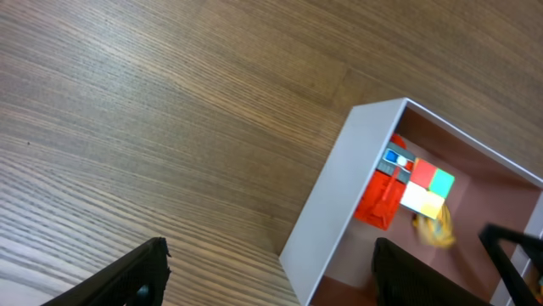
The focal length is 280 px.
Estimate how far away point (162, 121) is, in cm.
27.3
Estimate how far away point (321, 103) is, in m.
0.301
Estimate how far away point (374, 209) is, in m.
0.237
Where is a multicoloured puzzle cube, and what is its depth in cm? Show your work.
Position in the image: (430, 182)
Endpoints: (415, 211), (436, 167)
Size in the image = sqrt((436 - 415)**2 + (211 - 167)**2) = 49 px
True size ~ 4.8 cm
Distance = focal length * true size / size in the image = 280 * 4.8 / 49 = 27.4 cm
